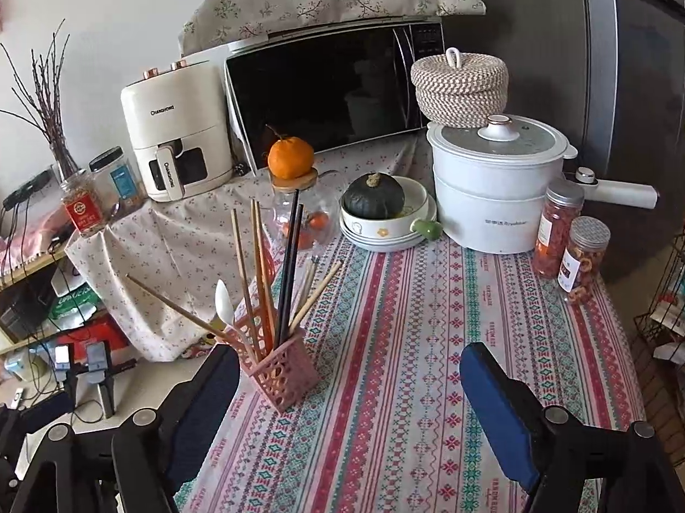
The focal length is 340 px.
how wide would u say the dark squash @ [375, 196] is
approx. 102 mm
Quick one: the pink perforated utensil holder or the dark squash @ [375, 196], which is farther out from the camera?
the dark squash
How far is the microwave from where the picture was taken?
approx. 597 mm
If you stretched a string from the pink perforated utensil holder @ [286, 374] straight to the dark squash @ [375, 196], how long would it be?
approx. 311 mm
